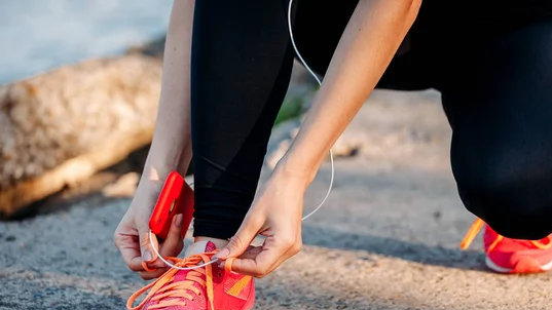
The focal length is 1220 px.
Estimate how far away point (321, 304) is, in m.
1.738
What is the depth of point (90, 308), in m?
1.702
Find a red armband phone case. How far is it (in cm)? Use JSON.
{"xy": [173, 205], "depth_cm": 155.8}
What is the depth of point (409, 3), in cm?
144.3
